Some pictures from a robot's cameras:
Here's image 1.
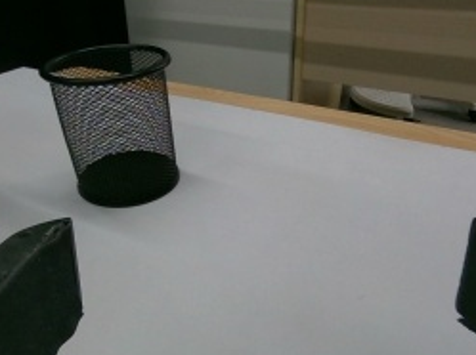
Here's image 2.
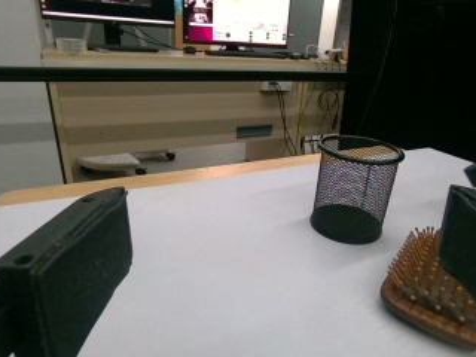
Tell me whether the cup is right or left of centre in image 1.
left
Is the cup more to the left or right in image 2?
right
